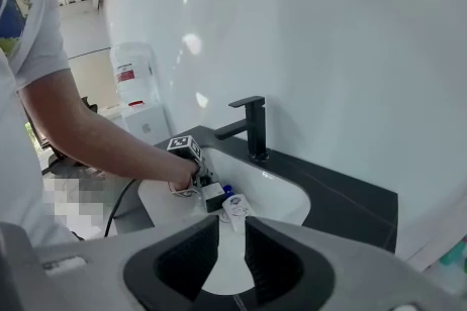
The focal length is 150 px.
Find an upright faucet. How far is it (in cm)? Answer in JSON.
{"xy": [253, 128], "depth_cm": 43.4}
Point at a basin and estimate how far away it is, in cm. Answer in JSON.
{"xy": [276, 193], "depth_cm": 39.9}
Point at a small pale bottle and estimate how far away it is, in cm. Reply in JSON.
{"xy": [235, 204], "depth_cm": 42.6}
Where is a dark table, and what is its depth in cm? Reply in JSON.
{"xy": [352, 193], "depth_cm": 29.5}
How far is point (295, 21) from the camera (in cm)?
29.8
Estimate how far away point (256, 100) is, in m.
0.398
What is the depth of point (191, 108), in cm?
78.3
